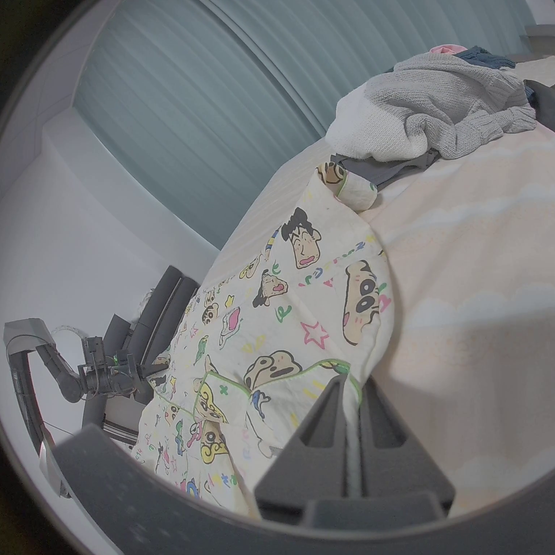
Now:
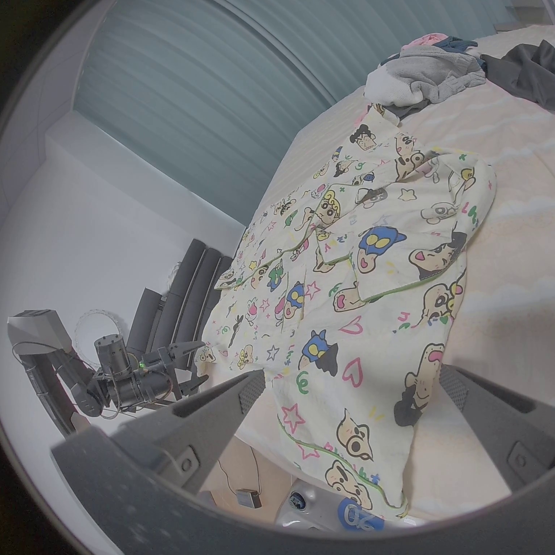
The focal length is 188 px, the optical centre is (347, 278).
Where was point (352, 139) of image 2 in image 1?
[285, 233]
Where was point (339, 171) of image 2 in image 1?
[257, 298]
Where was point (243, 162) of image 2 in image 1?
[227, 191]
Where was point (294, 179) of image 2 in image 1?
[242, 248]
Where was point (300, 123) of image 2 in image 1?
[288, 155]
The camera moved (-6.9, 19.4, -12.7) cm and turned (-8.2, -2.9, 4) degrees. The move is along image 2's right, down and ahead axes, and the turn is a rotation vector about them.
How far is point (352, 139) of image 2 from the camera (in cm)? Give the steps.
Same point in image 1: (285, 233)
Lens distortion: too large to triangulate
Depth by eye ≈ 30.8 cm
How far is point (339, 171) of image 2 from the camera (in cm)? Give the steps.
Same point in image 1: (257, 298)
Lens distortion: too large to triangulate
Depth by eye ≈ 31.5 cm
